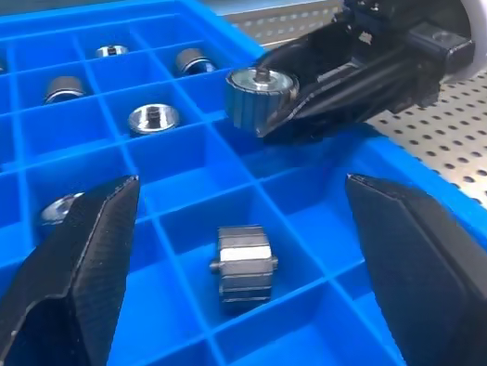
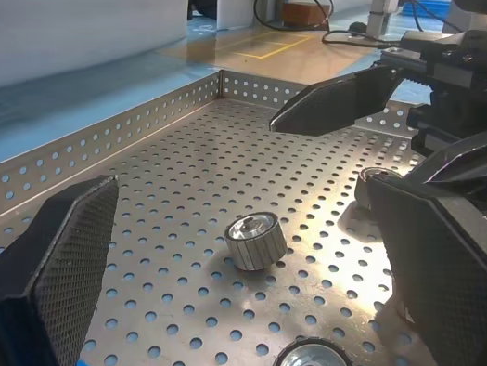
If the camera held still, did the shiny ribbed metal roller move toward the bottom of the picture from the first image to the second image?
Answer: Yes.
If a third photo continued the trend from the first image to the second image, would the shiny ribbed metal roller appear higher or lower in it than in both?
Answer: Lower.
